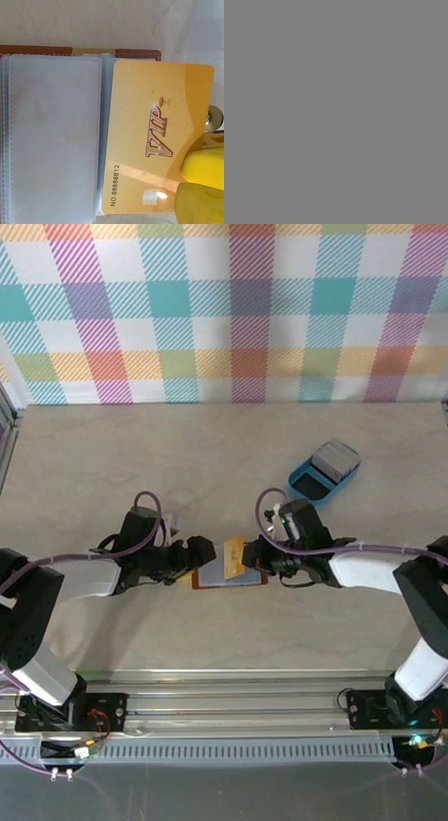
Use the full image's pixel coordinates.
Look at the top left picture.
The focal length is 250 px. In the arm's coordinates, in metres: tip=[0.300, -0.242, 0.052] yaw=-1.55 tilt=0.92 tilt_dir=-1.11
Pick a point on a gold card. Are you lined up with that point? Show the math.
Gold card: at (156, 141)
Where the gripper would land if lowered vertically: (37, 181)
Gap right in the picture ≈ 0.058 m
Gap up in the picture ≈ 0.011 m
Picture right, in the arm's axes = (cos(yaw), sin(yaw)) = (cos(-1.55), sin(-1.55)) = (0.021, -1.000)
Picture up, in the arm's axes = (-sin(yaw), cos(yaw)) = (1.000, 0.021)
Move = gap right × picture right + gap up × picture up = 0.058 × (0.021, -1.000) + 0.011 × (1.000, 0.021) = (0.012, -0.058) m
Goal = tip + move = (0.300, -0.242) + (0.012, -0.058) = (0.312, -0.300) m
Distance to move = √(0.012² + (-0.058)²) = 0.059 m
Lined up (within 0.02 m)? 0.059 ≥ 0.02, so no
